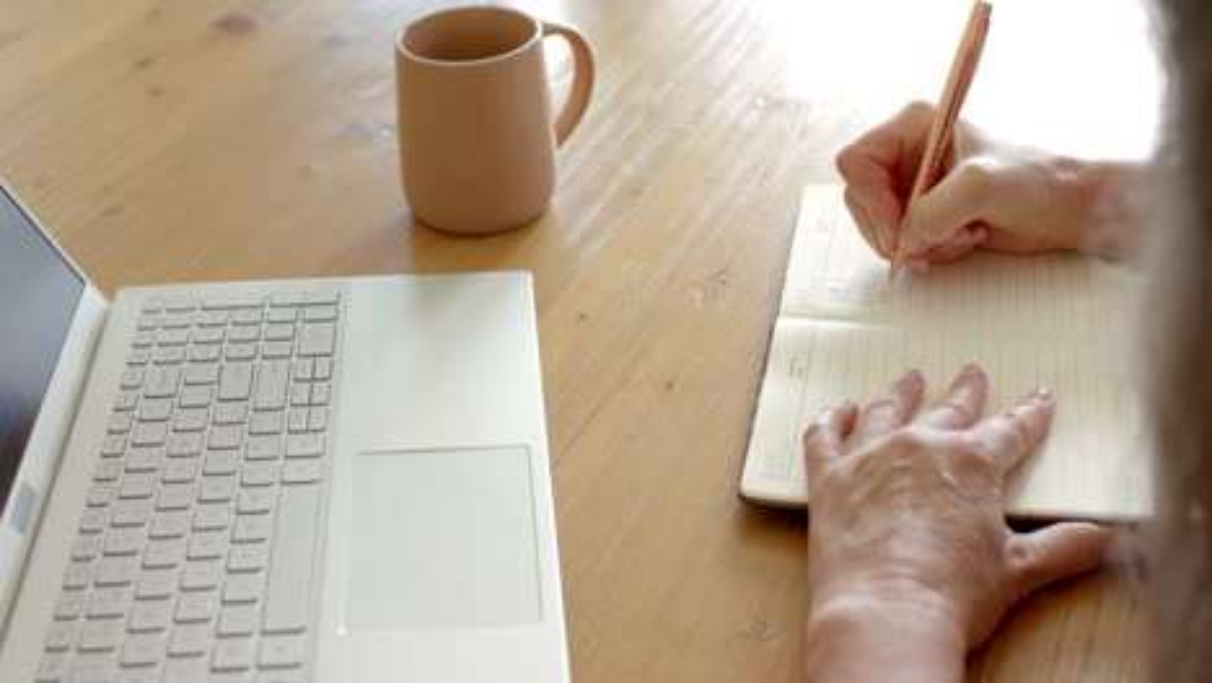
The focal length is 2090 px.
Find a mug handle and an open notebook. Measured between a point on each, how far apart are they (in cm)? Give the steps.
Mug handle: pixel (578, 78), depth ≈ 115.4 cm
Open notebook: pixel (943, 337), depth ≈ 104.5 cm
Gap in the image plane ≈ 23.3 cm
Depth gap = 115.4 - 104.5 = 10.9 cm
Total distance = √(gap in the image plane² + depth gap²) = √(23.3² + 10.9²) = 25.7 cm
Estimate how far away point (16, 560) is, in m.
0.950
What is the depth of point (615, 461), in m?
1.008
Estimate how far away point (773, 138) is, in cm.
121.6
